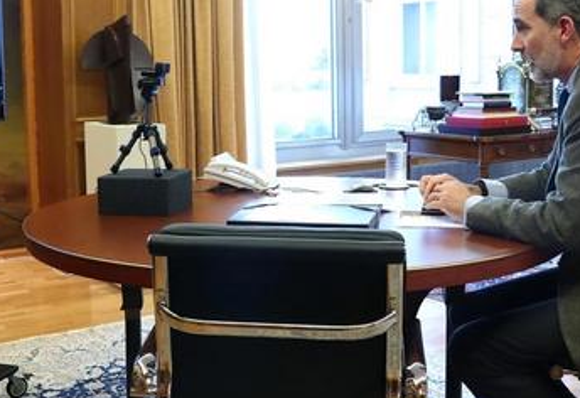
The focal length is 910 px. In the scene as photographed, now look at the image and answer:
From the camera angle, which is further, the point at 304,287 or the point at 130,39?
the point at 130,39

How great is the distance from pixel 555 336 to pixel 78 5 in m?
3.17

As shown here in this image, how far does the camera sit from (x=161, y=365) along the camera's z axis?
1483mm

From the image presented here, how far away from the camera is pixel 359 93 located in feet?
18.7

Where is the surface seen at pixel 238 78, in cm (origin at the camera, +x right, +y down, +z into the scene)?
(-28, -65, 491)

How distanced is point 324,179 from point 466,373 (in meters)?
0.93

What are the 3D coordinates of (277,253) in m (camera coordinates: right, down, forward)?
(-0.02, 0.08, 1.34)

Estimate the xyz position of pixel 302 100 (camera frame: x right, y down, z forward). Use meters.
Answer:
(0.08, -0.61, 5.60)

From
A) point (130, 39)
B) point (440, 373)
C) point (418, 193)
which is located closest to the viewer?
point (418, 193)

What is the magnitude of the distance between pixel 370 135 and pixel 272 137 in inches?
36.6

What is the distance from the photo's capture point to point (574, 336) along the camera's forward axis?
6.34 ft

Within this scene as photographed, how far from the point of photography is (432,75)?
620 cm

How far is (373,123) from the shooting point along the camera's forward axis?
5.86 m

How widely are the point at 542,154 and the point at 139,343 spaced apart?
3141mm

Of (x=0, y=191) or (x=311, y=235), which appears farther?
(x=0, y=191)

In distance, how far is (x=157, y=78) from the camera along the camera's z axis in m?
2.54

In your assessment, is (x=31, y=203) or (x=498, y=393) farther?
(x=31, y=203)

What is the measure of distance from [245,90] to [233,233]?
11.9 feet

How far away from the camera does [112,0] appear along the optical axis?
449 cm

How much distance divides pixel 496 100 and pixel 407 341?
3268mm

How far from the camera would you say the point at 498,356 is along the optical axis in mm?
2015

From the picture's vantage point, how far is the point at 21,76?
15.7ft

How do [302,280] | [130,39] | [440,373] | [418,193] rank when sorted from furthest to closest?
1. [130,39]
2. [440,373]
3. [418,193]
4. [302,280]
